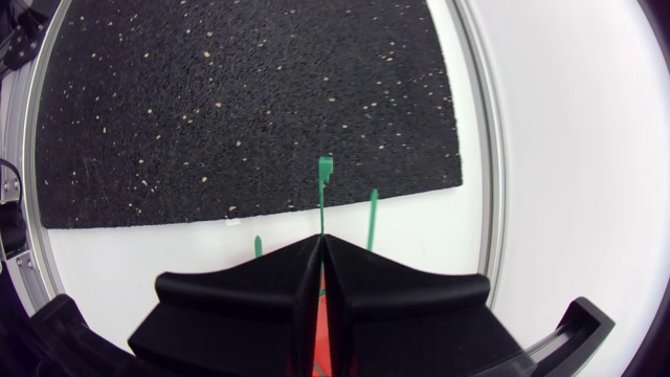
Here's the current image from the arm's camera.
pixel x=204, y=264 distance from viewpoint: 21.0 cm
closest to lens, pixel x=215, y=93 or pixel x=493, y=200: Pixel x=215, y=93
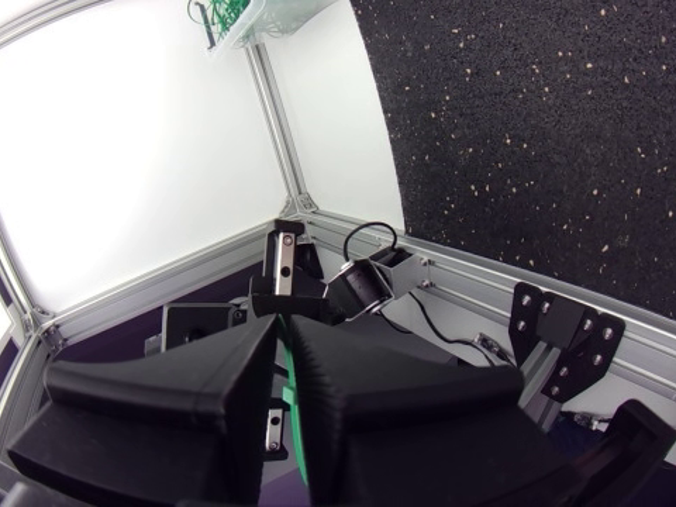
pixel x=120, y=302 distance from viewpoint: 59.3 cm
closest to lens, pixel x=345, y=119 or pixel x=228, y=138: Pixel x=345, y=119
